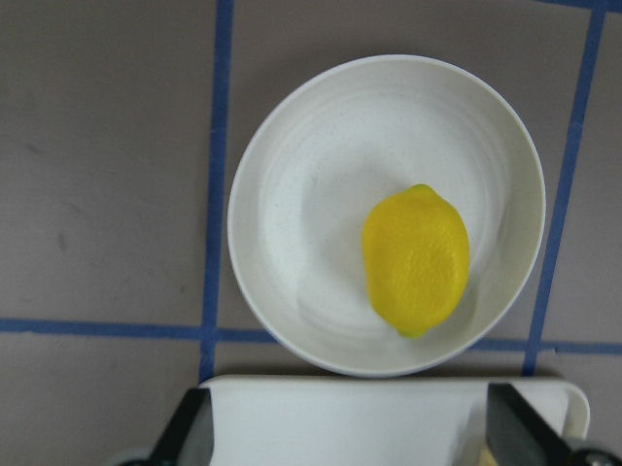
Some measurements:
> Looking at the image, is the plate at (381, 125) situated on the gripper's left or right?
Right.
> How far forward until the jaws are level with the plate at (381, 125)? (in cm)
About 13.6 cm.
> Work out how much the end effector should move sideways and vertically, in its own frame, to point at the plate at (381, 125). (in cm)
Right: 3.0 cm, then up: 11.3 cm.
